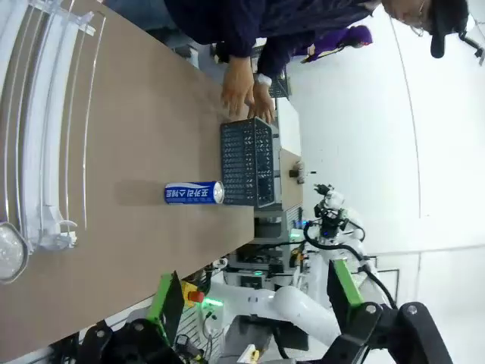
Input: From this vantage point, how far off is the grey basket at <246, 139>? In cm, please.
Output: 86.7 centimetres.
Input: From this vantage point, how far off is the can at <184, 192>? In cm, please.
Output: 60.4 centimetres.
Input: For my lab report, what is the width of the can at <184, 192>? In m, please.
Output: Something like 0.048 metres.
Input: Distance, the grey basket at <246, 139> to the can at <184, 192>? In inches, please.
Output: Roughly 13.6 inches.
